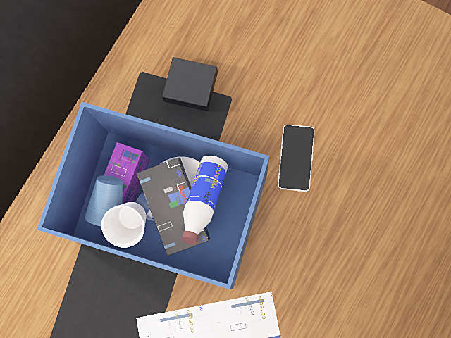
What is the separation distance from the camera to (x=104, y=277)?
1418 millimetres

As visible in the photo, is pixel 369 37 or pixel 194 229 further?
pixel 369 37

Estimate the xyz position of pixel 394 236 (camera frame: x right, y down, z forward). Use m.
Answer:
(0.367, 0.148, 1.408)

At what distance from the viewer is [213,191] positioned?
4.048ft

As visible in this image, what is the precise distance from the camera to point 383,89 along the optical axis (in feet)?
4.814

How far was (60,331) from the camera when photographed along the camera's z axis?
1401 millimetres

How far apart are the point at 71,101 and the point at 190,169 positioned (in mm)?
804

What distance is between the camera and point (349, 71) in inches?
58.19

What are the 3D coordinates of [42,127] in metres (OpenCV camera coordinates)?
(-0.546, -0.123, 1.935)

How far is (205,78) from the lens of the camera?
56.93 inches

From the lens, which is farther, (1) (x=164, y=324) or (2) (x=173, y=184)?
(1) (x=164, y=324)

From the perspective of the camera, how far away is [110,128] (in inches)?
55.62

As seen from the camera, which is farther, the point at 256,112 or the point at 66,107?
the point at 66,107

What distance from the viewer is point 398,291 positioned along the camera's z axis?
138.8cm

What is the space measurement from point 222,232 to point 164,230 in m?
0.191

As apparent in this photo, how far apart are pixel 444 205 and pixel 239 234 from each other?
451 mm

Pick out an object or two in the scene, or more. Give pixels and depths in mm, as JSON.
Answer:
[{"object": "box", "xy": [189, 84], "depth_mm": 1445}, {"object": "bottle", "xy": [203, 197], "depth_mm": 1220}]

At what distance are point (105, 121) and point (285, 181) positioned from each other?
410 mm
